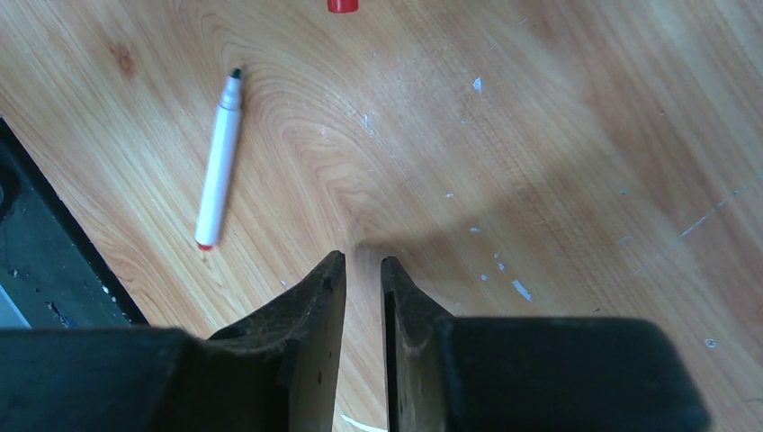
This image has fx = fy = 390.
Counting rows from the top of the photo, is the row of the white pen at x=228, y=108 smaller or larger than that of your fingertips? smaller
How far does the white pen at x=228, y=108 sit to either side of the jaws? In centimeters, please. left 5.5 cm
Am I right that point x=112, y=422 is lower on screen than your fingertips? yes
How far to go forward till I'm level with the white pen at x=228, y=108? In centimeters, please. 5.1 cm
